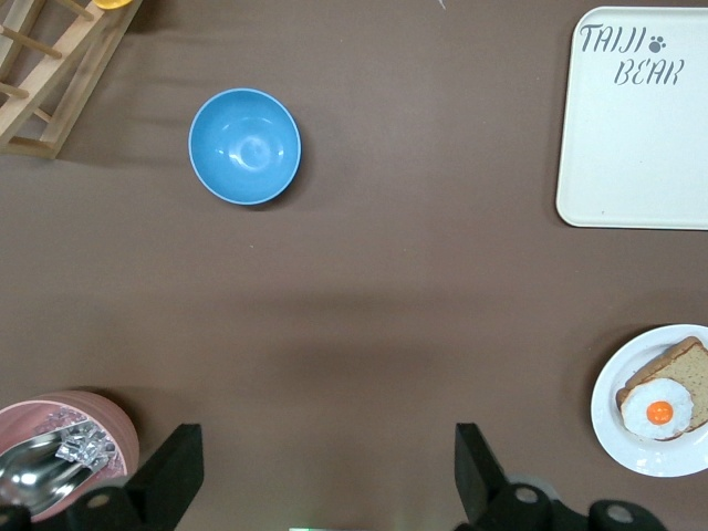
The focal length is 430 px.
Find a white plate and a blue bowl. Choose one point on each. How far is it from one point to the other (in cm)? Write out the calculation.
White plate: pixel (682, 456), depth ≈ 58.8 cm
Blue bowl: pixel (245, 137), depth ≈ 54.4 cm
Gap across the image ≈ 72.9 cm
Depth gap = 58.8 - 54.4 = 4.4 cm
Total distance = √(gap across the image² + depth gap²) = √(72.9² + 4.4²) = 73.0 cm
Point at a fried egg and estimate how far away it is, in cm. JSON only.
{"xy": [657, 408], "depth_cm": 57.2}
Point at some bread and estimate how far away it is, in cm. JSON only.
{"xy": [682, 364], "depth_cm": 55.9}
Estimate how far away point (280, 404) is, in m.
0.616
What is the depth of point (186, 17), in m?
0.534
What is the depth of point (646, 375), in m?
0.571
